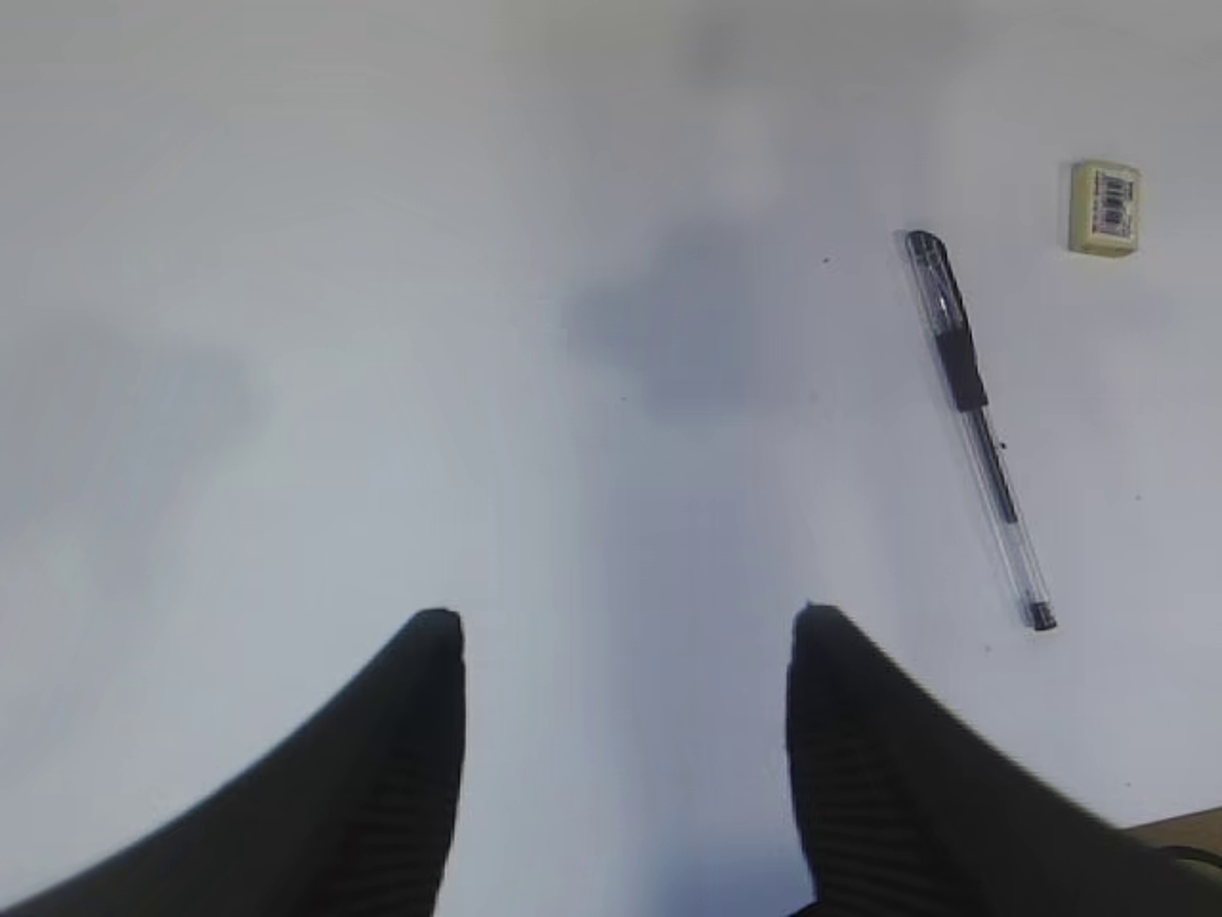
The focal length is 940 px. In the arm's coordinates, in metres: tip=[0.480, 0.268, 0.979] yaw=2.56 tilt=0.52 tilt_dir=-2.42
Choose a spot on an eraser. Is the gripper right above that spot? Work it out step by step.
Eraser: at (1106, 203)
Where the gripper would land: (528, 594)
Offset right in the image ≈ 0.211 m
Offset up in the image ≈ 0.146 m
Image right, in the arm's axes = (cos(yaw), sin(yaw)) = (cos(2.56), sin(2.56)) = (-0.836, 0.549)
Image up, in the arm's axes = (-sin(yaw), cos(yaw)) = (-0.549, -0.836)
Move = offset right × image right + offset up × image up = 0.211 × (-0.836, 0.549) + 0.146 × (-0.549, -0.836) = (-0.257, -0.006) m
Goal = tip + move = (0.480, 0.268) + (-0.257, -0.006) = (0.223, 0.262) m
Length of the move = √((-0.257)² + (-0.006)²) = 0.257 m
Lined up (within 0.02 m)? 0.257 ≥ 0.02, so no
